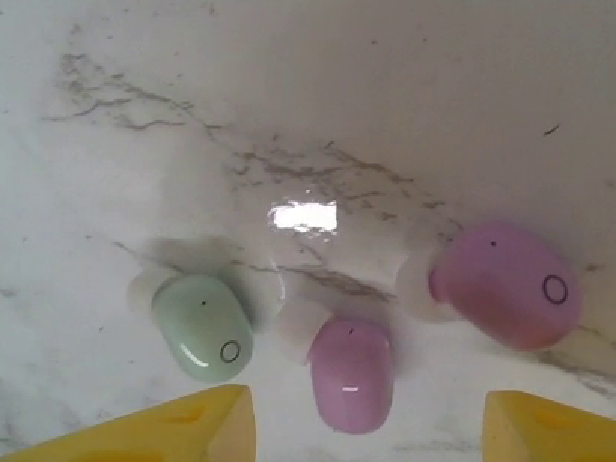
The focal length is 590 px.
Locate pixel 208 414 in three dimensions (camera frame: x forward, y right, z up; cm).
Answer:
(8.3, -1.3, -2.5)

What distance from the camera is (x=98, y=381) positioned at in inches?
6.15

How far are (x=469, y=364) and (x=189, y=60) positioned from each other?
0.236 feet

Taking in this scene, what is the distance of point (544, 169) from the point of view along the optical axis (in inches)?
3.22

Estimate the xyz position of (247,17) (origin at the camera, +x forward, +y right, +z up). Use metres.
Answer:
(0.089, -0.009, 0.033)

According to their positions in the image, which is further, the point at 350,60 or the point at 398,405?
the point at 398,405

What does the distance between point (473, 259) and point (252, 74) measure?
45mm

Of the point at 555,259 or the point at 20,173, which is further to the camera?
the point at 20,173

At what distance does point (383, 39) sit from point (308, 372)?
7.1cm

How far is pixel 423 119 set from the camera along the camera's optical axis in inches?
3.38

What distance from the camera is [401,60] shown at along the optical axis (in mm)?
83

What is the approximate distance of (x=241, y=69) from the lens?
94 millimetres

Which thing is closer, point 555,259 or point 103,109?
point 555,259

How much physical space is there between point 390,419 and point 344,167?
0.183ft

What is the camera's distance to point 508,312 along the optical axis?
0.082 meters

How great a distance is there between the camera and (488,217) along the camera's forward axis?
0.089 metres

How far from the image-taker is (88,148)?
11.7 centimetres

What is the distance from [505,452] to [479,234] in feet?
0.100

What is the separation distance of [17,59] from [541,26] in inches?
3.69

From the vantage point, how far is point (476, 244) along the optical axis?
8.6 centimetres

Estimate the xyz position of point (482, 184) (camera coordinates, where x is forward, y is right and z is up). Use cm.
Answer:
(8.7, 2.7, 0.7)
